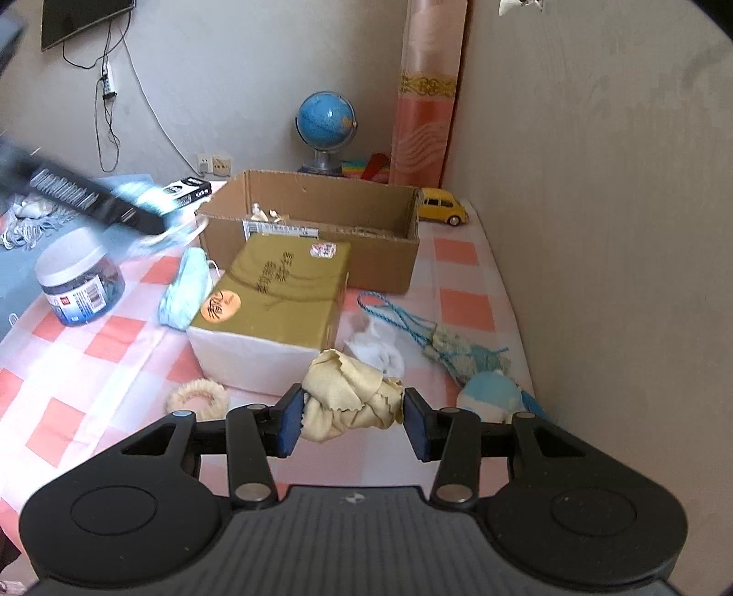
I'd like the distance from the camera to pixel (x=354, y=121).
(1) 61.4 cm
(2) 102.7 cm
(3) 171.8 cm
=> 2
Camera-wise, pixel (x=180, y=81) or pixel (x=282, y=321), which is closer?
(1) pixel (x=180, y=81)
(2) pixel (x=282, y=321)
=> 2
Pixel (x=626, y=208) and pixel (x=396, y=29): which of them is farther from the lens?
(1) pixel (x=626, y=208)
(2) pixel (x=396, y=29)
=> 2
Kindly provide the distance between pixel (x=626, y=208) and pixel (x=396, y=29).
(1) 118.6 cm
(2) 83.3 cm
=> 1
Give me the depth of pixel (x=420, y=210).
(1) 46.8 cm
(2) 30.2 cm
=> 1
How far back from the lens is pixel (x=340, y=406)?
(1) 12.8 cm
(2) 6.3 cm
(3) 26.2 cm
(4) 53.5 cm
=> 1
